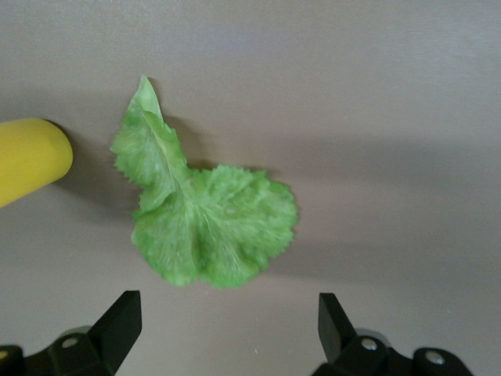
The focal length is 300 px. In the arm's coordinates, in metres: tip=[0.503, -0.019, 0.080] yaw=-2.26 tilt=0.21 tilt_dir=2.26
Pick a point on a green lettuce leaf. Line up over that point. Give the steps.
Green lettuce leaf: at (207, 224)
Going straight down, the gripper lands at: (241, 236)
Error right in the picture ~ -0.025 m
Error up in the picture ~ 0.011 m
Picture right, in the arm's axes = (cos(yaw), sin(yaw)) = (cos(-2.26), sin(-2.26)) = (-0.636, -0.772)
Picture up, in the arm's axes = (-sin(yaw), cos(yaw)) = (0.772, -0.636)
Move = error right * picture right + error up * picture up = -0.025 * (-0.636, -0.772) + 0.011 * (0.772, -0.636) = (0.024, 0.012) m
New position = tip + move = (0.503, -0.019) + (0.024, 0.012) = (0.527, -0.007) m
Distance to move = sqrt(0.024**2 + 0.012**2) = 0.027 m
Lined up already (within 0.02 m)? 0.027 >= 0.02, so no
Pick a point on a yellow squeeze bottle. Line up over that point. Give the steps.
Yellow squeeze bottle: at (27, 156)
Going straight down, the gripper lands at: (241, 236)
Error right in the picture ~ -0.125 m
Error up in the picture ~ 0.072 m
Picture right, in the arm's axes = (cos(yaw), sin(yaw)) = (cos(-2.26), sin(-2.26)) = (-0.636, -0.772)
Picture up, in the arm's axes = (-sin(yaw), cos(yaw)) = (0.772, -0.636)
Move = error right * picture right + error up * picture up = -0.125 * (-0.636, -0.772) + 0.072 * (0.772, -0.636) = (0.135, 0.051) m
New position = tip + move = (0.503, -0.019) + (0.135, 0.051) = (0.638, 0.032) m
Distance to move = sqrt(0.135**2 + 0.051**2) = 0.144 m
Lined up already (within 0.02 m)? 0.144 >= 0.02, so no
